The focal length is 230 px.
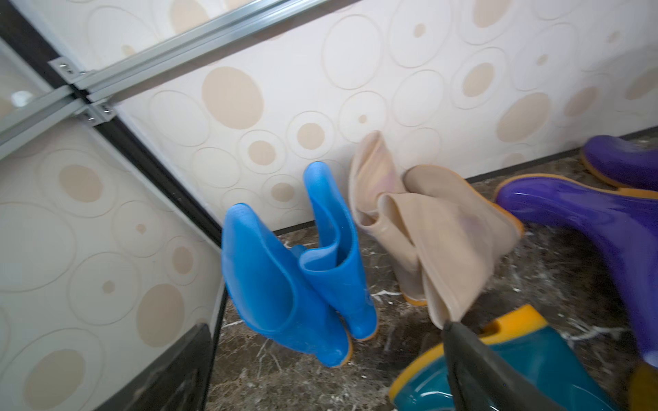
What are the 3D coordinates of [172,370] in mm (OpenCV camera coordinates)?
(-48, 48, 72)

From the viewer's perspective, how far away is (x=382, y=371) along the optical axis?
36.6cm

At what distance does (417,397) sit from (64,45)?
66.7 centimetres

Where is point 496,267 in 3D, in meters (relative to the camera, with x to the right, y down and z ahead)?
(0.308, 0.106, 0.415)

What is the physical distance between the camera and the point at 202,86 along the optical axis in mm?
401

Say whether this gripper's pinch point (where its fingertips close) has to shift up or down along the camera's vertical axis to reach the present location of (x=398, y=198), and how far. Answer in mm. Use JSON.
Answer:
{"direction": "up", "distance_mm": 58}

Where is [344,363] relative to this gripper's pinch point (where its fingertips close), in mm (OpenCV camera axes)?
(30, 197, 286)

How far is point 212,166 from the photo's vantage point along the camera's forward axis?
510 millimetres

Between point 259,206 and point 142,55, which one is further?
point 259,206

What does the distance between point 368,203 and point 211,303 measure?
1.615 ft

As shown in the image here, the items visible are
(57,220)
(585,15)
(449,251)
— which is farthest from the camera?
(585,15)

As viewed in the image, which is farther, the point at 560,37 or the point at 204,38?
the point at 560,37

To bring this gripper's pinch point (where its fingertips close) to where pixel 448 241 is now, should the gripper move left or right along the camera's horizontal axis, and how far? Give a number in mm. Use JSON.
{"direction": "right", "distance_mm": 163}

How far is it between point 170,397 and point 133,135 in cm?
51.8

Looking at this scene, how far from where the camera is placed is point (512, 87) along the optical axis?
0.451 metres

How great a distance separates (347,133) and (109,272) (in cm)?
48.0

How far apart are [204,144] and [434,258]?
1.519 feet

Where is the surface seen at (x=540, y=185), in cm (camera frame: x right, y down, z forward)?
(37.1, -3.1, 39.7)

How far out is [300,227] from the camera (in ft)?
2.027

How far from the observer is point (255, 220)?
263mm

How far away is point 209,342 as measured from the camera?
0.305 feet

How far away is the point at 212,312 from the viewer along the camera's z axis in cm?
56.6

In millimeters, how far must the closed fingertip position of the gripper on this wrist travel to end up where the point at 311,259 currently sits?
117

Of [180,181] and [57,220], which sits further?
[180,181]

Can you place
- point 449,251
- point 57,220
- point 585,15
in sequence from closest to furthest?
1. point 449,251
2. point 57,220
3. point 585,15

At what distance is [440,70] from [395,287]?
386 millimetres

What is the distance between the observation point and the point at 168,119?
43.4 cm
